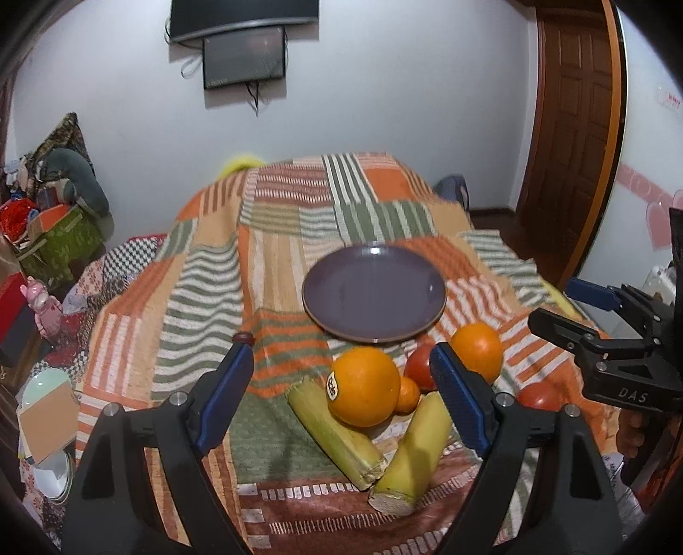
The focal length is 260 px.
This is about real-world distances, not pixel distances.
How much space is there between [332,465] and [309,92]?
4.691 feet

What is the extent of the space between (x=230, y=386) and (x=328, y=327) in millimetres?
221

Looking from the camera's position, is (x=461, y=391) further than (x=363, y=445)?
No

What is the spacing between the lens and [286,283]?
377mm

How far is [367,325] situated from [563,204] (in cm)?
204.3

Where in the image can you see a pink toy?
(41,301)

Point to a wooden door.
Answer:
(572, 128)

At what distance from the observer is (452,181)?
1.422 metres

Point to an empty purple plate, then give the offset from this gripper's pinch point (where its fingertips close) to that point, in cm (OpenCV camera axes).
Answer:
(374,293), offset (4.3, -1.1, 22.3)

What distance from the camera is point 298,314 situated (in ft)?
1.073

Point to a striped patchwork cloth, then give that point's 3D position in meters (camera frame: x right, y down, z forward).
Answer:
(205, 273), at (-0.220, -0.003, 0.381)

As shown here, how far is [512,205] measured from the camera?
6.369 ft

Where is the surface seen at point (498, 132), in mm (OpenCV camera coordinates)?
(1171, -1071, 1504)

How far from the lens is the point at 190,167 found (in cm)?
112.5

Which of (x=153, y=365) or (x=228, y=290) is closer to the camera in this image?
(x=153, y=365)

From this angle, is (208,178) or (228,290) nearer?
(228,290)

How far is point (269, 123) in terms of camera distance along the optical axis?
113.5 centimetres

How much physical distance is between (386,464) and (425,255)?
1.108ft

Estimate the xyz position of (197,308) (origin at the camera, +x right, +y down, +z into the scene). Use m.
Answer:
(-0.206, 0.048, 0.332)

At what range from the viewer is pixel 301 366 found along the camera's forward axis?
0.261 metres

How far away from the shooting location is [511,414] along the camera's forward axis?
0.060m
